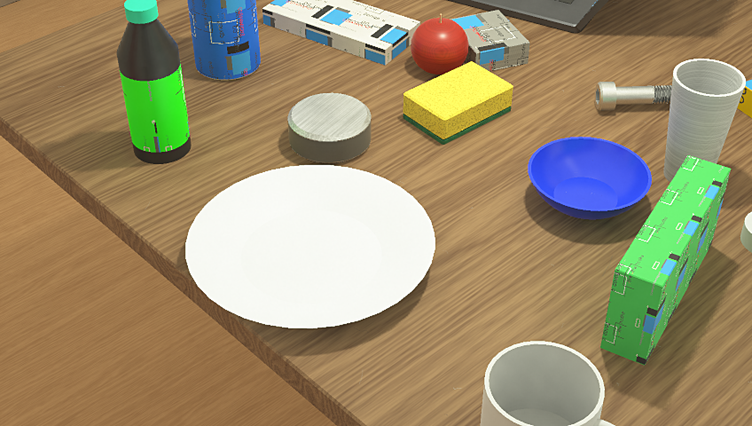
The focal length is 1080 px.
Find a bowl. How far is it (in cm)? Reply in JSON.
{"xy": [589, 177], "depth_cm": 106.7}
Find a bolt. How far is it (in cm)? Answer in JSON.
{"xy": [629, 95], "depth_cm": 115.0}
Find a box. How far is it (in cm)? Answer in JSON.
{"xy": [493, 41], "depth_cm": 122.3}
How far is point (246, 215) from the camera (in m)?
1.01
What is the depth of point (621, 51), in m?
1.26
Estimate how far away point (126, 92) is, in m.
1.05
